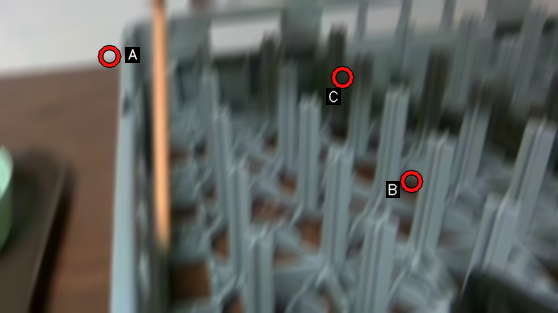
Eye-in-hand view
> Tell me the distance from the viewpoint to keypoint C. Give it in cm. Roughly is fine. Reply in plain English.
Depth: 47 cm.
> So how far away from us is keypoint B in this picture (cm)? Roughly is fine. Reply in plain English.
About 41 cm from the camera.
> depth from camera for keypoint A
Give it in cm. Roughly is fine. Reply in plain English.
It's 58 cm away.
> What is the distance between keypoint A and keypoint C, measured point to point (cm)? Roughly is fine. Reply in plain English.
About 27 cm.
